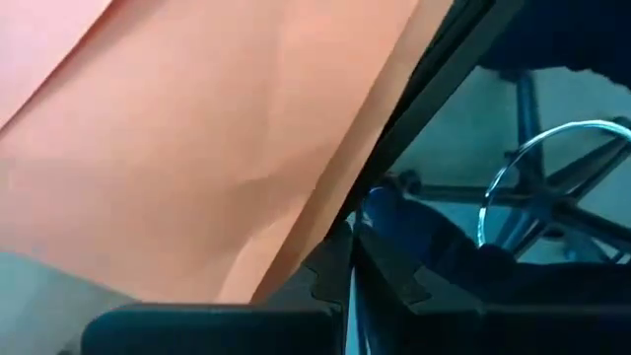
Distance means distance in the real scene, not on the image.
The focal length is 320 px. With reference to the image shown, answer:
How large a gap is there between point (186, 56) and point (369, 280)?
0.08 m

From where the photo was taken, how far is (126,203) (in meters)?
0.10

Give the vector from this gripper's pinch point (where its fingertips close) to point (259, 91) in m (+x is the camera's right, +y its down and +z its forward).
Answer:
(-0.027, -0.045, -0.019)

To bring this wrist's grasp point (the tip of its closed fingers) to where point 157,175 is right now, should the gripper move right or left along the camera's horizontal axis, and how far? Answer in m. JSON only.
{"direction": "left", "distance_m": 0.058}

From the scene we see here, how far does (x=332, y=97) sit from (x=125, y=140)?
0.203 feet

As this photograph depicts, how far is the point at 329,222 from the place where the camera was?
10.3 cm

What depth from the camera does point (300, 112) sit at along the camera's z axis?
0.305 feet

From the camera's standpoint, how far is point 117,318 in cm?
3.4

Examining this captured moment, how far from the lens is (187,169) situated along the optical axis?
0.10m

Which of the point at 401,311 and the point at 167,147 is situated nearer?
the point at 401,311

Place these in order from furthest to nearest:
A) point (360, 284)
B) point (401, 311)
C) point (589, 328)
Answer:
point (360, 284) → point (401, 311) → point (589, 328)

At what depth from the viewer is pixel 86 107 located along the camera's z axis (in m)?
0.09

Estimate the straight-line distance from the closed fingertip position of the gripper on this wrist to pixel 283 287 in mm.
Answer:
50

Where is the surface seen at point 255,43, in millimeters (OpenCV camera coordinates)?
(-17, -38, 88)

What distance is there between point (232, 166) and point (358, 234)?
4.3 cm

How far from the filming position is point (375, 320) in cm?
7.5

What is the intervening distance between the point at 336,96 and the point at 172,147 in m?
0.05

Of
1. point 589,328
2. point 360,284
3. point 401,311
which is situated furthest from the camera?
point 360,284

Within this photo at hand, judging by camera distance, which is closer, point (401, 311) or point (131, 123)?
point (401, 311)

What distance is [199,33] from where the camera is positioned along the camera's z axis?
87 millimetres

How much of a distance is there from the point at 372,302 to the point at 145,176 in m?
0.07

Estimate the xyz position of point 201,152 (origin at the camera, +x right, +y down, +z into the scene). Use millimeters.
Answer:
(-35, -8, 94)

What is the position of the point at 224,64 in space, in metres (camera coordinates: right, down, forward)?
(-0.026, -0.032, 0.089)

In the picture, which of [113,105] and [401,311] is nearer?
[401,311]

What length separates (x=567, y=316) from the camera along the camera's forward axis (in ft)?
0.11

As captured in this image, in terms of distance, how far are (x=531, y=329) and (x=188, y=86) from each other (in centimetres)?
9.2
